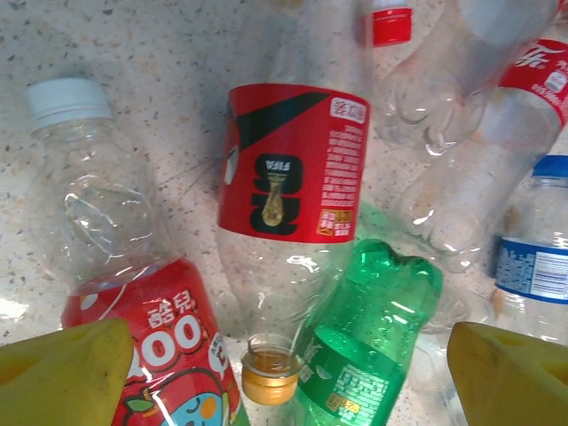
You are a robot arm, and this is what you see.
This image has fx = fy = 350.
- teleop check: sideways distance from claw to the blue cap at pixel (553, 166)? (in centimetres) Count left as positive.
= -20.4
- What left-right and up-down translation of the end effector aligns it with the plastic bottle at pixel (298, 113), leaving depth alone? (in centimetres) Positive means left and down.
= (-0.3, -4.5)
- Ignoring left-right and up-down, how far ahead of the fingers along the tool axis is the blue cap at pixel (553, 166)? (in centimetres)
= 18.9
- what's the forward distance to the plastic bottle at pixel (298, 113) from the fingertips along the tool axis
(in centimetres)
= 7.4
